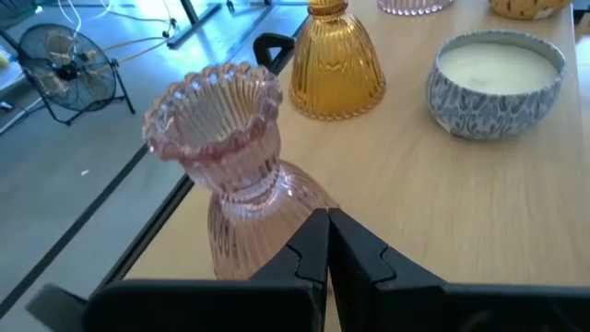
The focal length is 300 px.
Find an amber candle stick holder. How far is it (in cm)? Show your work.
Position in the image: (336, 90)
Edges: (294, 59), (377, 59)
Apparent size = 377 - 294 = 83 px
Actual size: about 5.5 cm
Distance = focal length * actual size / apparent size = 300 * 5.5 / 83 = 19.9 cm
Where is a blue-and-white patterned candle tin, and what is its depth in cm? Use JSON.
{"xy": [499, 68], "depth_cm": 15.8}
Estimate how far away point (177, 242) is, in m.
0.159
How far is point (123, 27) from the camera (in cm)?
303.3
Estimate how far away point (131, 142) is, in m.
1.844
